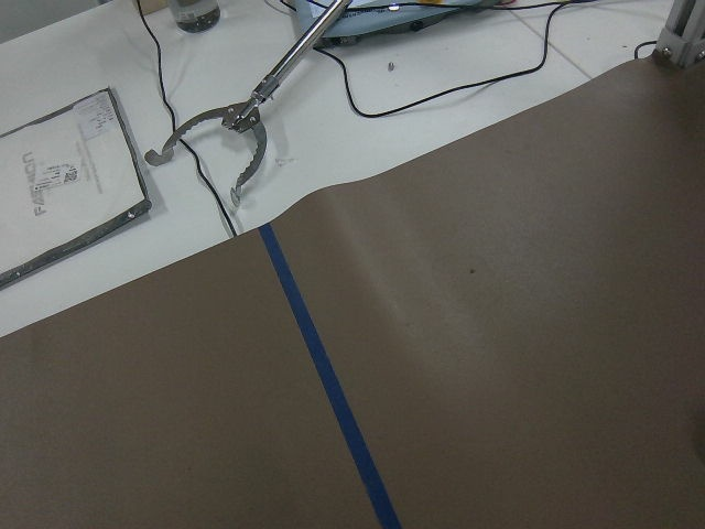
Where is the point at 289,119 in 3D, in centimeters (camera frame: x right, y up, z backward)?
(-7.9, 18.2, -63.2)

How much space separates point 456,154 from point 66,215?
0.455 meters

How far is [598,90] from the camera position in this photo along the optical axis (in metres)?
0.429

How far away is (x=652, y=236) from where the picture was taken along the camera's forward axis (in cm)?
34.9

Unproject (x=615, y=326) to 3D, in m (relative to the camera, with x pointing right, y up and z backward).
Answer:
(0.164, -0.037, -0.320)

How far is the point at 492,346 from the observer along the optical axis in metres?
0.325

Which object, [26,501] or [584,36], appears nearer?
[26,501]

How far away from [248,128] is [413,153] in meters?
0.197

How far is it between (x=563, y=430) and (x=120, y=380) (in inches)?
11.31

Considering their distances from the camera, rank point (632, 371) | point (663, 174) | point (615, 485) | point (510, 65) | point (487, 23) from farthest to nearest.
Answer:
point (487, 23), point (510, 65), point (663, 174), point (632, 371), point (615, 485)

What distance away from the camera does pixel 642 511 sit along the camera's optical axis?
0.867 feet

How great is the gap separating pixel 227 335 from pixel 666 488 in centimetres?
27.8

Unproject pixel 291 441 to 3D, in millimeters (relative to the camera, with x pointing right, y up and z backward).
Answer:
(-38, -106, -313)

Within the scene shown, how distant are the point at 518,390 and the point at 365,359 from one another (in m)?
0.096

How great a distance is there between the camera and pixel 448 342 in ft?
1.086

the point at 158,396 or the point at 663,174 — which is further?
the point at 663,174

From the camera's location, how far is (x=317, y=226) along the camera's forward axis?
0.397 m

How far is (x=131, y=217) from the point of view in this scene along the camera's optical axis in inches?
22.45

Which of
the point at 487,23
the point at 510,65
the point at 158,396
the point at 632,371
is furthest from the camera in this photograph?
the point at 487,23

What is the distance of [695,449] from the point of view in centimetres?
27.6

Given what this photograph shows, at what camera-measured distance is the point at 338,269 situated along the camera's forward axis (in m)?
0.374

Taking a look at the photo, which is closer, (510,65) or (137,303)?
(137,303)

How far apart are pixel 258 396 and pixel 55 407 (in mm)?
144
